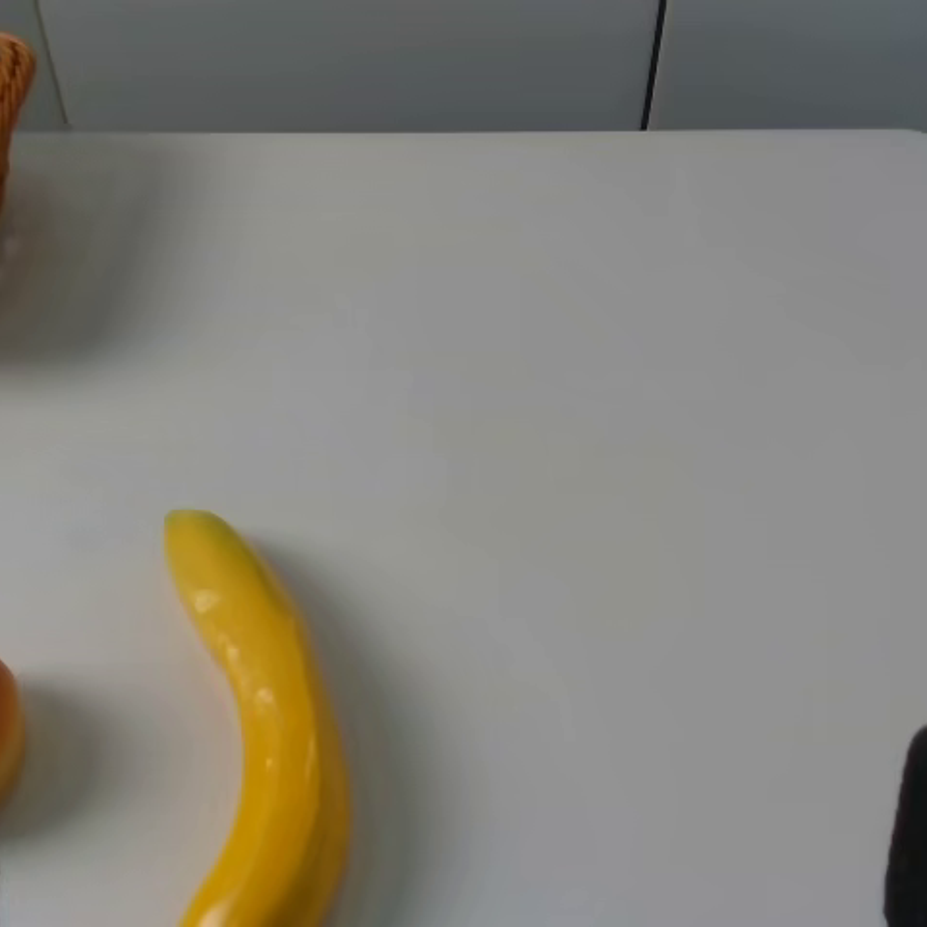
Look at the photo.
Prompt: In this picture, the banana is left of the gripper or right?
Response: Left.

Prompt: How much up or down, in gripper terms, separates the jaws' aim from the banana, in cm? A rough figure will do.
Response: 16 centimeters down.

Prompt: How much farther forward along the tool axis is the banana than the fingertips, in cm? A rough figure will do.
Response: 17 centimeters.

